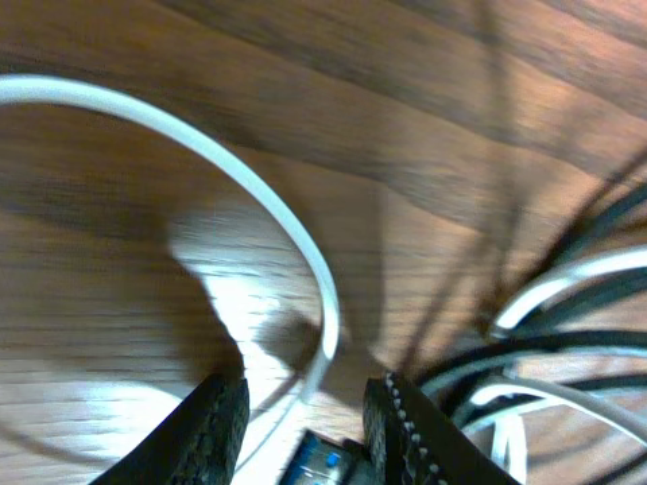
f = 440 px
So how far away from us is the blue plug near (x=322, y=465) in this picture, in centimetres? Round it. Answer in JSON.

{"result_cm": 11}

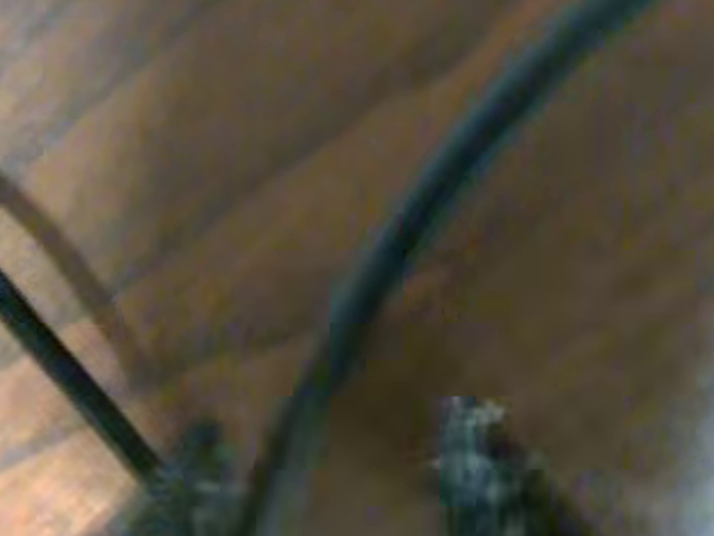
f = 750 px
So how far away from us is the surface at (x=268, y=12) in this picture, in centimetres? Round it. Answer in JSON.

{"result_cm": 10}

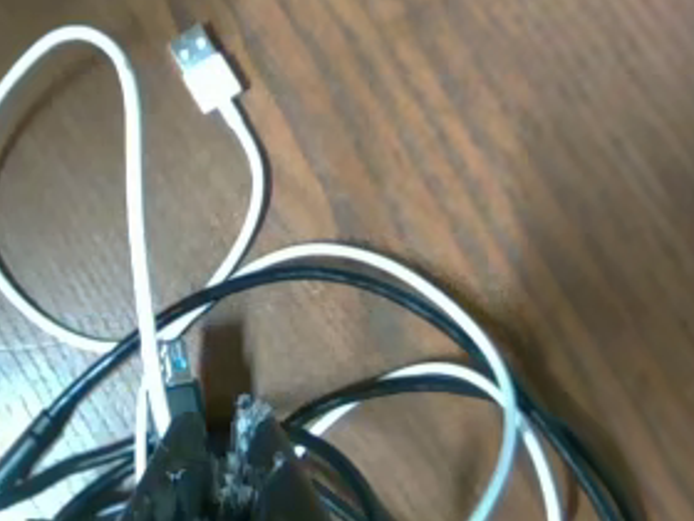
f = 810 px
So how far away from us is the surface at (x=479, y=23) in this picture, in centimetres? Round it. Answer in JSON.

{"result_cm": 26}

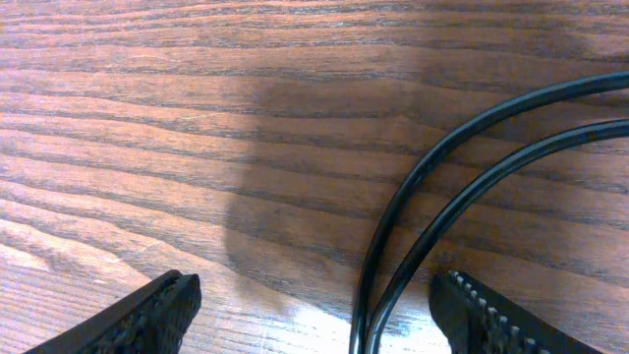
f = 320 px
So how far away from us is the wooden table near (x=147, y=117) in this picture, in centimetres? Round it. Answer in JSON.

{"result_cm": 12}

